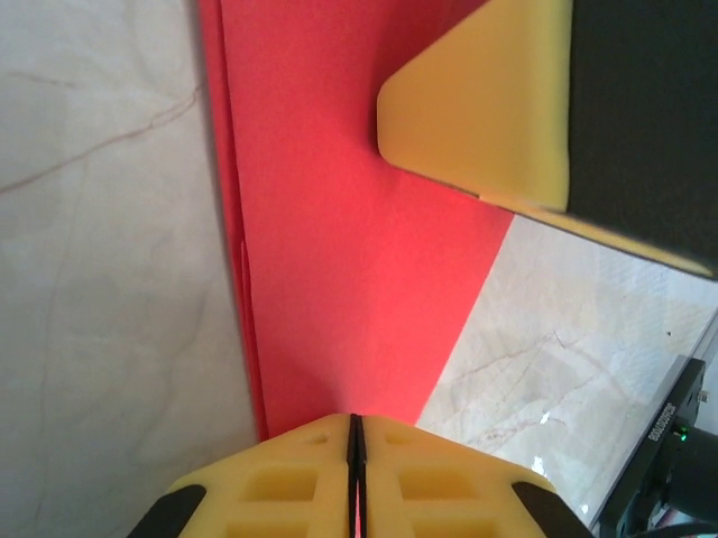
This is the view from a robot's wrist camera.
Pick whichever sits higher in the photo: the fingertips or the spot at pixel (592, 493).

the fingertips

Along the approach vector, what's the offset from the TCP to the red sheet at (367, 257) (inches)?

0.7

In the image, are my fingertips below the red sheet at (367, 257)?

yes

